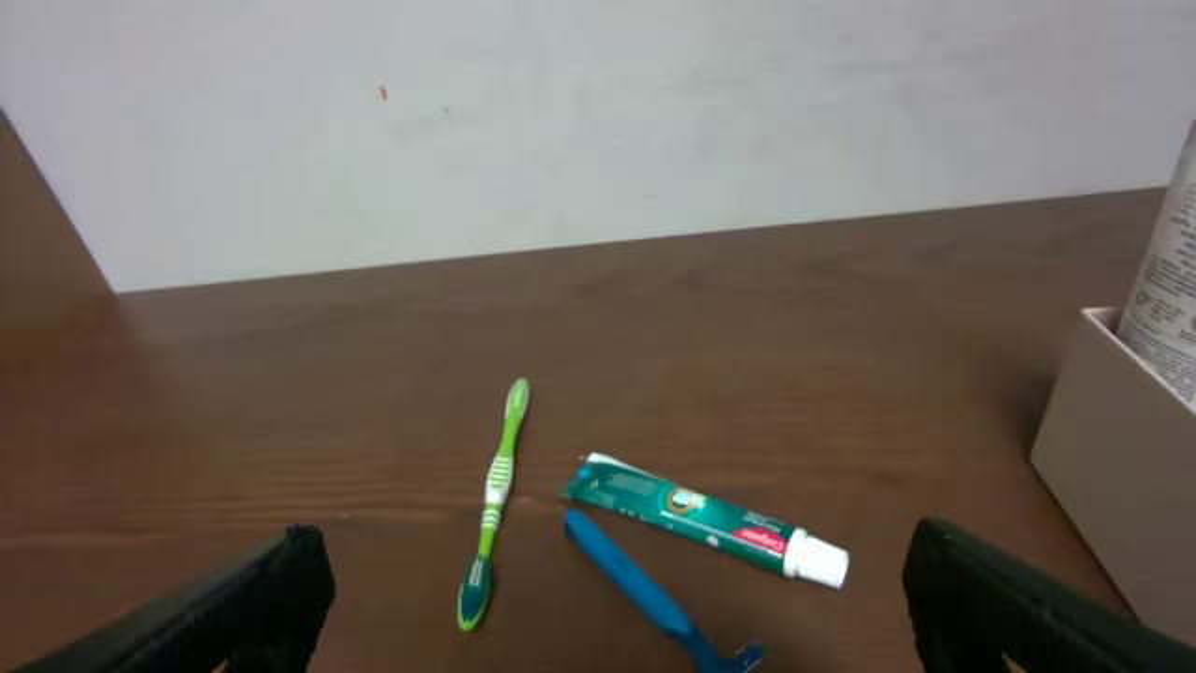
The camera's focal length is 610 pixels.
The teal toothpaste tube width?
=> approx. 0.8 inches
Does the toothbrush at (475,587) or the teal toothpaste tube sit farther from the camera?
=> the teal toothpaste tube
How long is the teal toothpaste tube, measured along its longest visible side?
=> approx. 5.5 inches
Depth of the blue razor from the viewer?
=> approx. 10.7 inches
